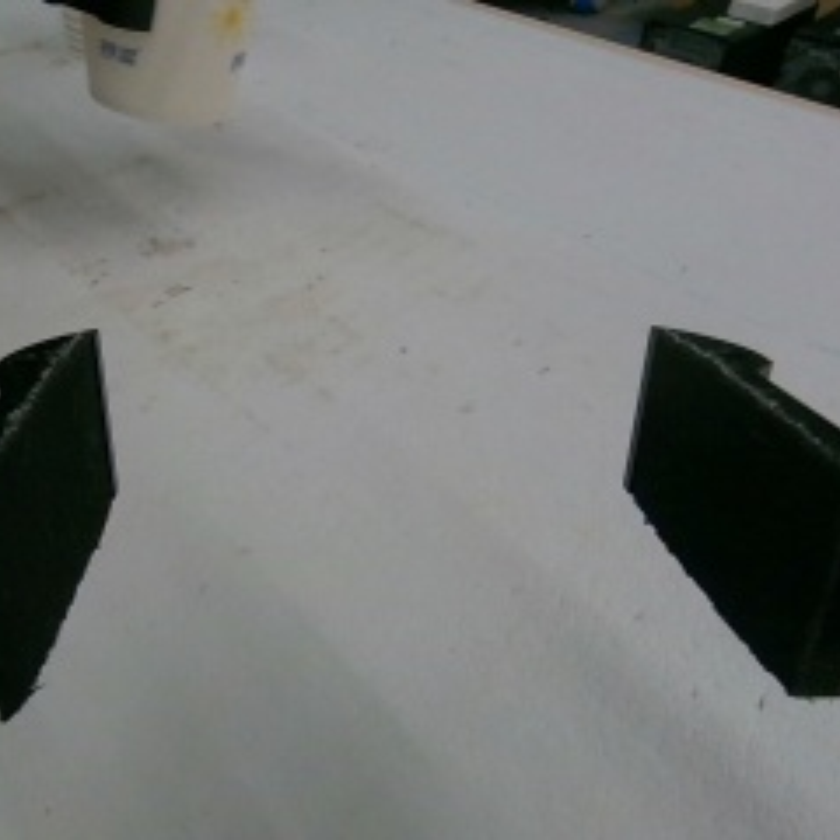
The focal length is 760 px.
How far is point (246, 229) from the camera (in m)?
0.299
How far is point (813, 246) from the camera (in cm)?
29.4
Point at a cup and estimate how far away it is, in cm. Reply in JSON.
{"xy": [173, 54], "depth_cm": 25.5}
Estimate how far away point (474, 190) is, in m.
0.322
